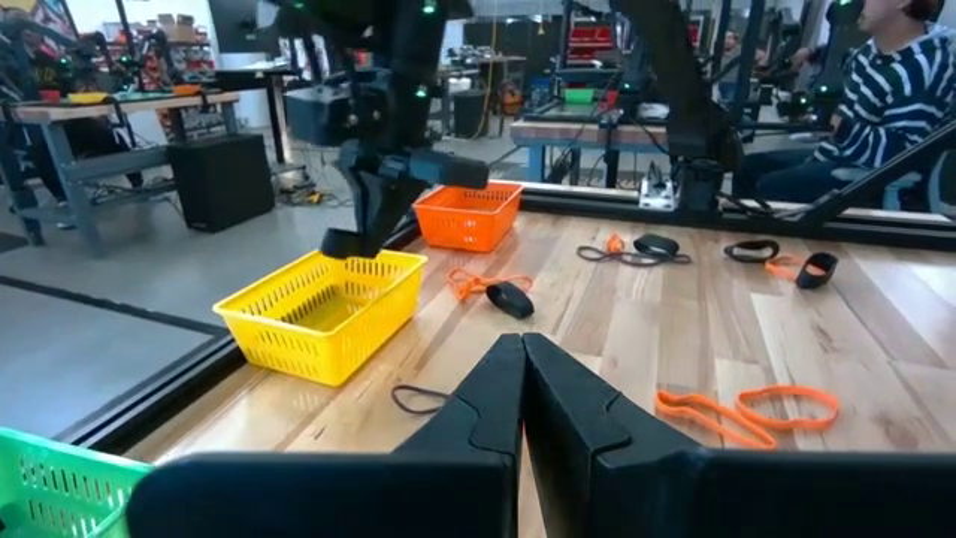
To bring the tool in line with the green basket located at (67,484), nudge it left.
To bring the tool in line with the yellow basket located at (293,307), nudge it left.
